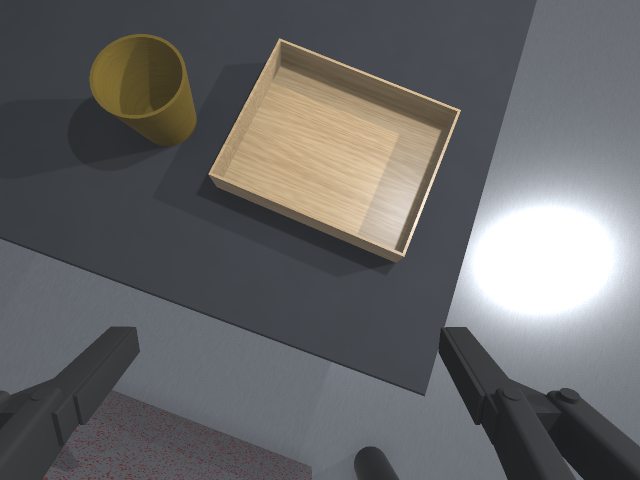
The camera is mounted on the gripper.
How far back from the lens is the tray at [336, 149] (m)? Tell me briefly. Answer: The tray at [336, 149] sits 0.410 m from the camera.
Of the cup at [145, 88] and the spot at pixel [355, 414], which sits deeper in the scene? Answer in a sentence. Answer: Comparing how far the cup at [145, 88] and the spot at pixel [355, 414] are from the camera, the farther is the spot at pixel [355, 414].
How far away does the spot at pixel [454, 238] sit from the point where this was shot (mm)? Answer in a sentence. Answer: Looking through the camera, the spot at pixel [454, 238] is about 397 mm away.
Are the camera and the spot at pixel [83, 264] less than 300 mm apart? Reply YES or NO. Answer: NO.
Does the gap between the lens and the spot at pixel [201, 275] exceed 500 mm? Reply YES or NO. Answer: NO.
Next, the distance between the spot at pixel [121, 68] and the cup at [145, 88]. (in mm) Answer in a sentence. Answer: From the spot at pixel [121, 68] to the cup at [145, 88] it is 34 mm.
